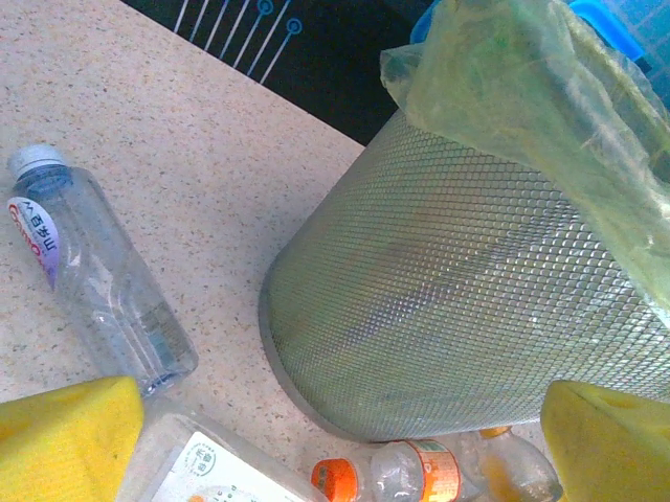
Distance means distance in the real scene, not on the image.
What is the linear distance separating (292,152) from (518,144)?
37.0 cm

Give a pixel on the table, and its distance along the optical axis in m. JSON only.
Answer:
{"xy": [335, 445], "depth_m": 0.330}

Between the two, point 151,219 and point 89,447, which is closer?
point 89,447

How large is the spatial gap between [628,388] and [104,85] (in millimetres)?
447

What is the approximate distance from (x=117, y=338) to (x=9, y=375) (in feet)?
0.200

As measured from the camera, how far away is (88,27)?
0.395 metres

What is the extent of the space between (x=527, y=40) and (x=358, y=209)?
0.117m

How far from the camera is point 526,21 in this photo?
0.438ft

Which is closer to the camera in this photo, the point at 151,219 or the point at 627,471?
the point at 627,471

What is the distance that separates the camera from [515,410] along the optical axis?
0.715 ft

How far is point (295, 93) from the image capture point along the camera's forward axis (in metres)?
0.521

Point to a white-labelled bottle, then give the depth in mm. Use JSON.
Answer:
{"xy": [210, 465], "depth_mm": 226}

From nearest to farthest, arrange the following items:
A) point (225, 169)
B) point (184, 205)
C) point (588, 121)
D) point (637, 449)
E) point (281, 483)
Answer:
point (637, 449) → point (588, 121) → point (281, 483) → point (184, 205) → point (225, 169)

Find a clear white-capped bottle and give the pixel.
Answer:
(94, 282)

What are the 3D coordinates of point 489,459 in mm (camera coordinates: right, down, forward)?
(155, 210, 405)

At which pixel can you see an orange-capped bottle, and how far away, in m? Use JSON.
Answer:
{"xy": [403, 474], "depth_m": 0.293}

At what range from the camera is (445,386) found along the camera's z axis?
221 millimetres

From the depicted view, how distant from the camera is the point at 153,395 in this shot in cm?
24.7

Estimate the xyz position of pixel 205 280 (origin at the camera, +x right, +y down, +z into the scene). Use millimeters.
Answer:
(-107, 25, 337)

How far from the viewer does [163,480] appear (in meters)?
0.211

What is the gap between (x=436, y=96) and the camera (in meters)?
0.165
